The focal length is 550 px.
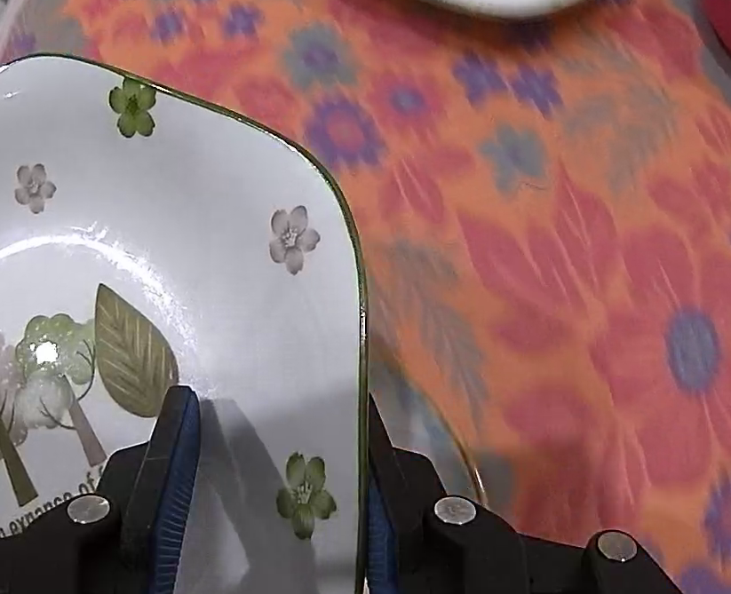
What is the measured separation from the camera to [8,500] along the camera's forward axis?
0.390 ft

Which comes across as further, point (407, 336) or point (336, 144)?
point (336, 144)

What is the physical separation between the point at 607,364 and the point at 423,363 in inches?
3.14

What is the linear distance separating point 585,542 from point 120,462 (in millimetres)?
187

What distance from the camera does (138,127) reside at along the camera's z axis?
4.77 inches

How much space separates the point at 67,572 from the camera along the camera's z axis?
0.188 feet

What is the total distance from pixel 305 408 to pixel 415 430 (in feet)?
0.400

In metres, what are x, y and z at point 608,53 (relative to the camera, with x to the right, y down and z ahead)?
(0.138, -0.126, 0.256)

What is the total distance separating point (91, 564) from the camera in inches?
2.52

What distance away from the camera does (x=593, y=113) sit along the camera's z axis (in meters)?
0.247

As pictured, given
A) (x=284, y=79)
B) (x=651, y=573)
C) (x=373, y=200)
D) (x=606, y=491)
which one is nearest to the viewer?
(x=651, y=573)

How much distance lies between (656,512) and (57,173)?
0.254 meters

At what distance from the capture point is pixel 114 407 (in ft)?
0.407

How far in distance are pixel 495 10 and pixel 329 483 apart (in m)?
0.219

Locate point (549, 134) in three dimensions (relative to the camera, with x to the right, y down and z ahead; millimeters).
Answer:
(91, -75, 245)

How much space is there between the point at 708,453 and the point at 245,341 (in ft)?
0.677

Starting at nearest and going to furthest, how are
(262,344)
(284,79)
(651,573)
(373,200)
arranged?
(651,573) → (262,344) → (373,200) → (284,79)

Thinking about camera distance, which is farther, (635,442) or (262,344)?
(635,442)

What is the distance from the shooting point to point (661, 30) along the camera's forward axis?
0.258 meters

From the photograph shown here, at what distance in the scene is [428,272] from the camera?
0.232 meters

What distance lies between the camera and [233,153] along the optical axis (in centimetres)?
11.3

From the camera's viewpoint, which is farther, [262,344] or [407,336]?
[407,336]

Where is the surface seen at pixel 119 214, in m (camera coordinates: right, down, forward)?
(-0.064, -0.022, 0.133)
